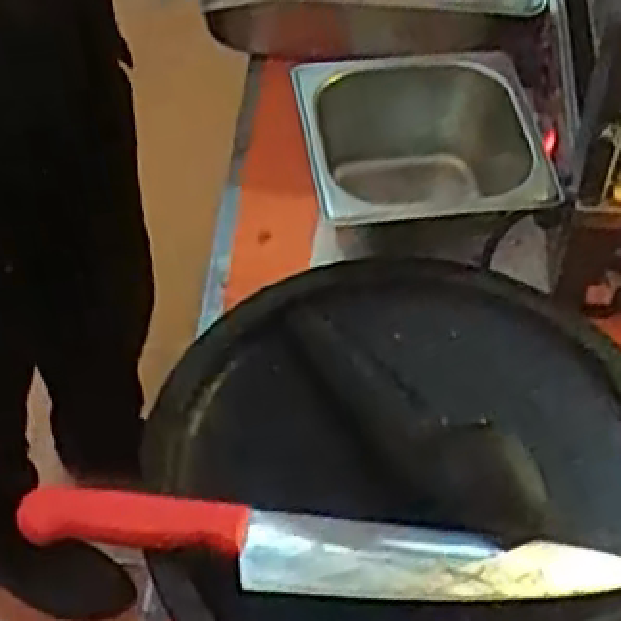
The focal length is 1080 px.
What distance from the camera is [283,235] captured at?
2.891ft

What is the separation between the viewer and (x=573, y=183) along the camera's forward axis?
768mm

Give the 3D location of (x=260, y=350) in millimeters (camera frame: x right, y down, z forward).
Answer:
(-33, 27, 726)

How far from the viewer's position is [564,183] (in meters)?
0.777

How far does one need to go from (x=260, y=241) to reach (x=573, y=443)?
0.304m

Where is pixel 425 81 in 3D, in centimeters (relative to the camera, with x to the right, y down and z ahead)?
(9.3, -18.5, 87.4)

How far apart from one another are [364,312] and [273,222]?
0.171 m

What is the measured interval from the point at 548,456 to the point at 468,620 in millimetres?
130

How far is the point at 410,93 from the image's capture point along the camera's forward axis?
2.884 feet

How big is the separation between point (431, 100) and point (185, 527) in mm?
426

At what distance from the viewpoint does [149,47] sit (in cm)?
113.5

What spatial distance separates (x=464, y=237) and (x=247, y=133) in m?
0.273

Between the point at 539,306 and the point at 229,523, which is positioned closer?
the point at 229,523

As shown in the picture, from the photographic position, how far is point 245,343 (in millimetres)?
724

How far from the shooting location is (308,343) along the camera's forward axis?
2.405 ft

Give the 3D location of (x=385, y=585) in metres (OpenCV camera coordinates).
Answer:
(0.044, 0.161, 0.634)

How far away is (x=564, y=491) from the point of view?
2.270ft

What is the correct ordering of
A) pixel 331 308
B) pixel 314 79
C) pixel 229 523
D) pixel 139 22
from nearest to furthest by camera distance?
pixel 229 523
pixel 331 308
pixel 314 79
pixel 139 22

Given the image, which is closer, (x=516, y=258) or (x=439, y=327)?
(x=439, y=327)

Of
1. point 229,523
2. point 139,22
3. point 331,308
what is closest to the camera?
point 229,523

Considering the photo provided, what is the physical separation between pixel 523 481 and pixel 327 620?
151 millimetres

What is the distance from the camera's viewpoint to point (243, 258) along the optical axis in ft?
2.900

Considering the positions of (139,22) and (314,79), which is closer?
(314,79)
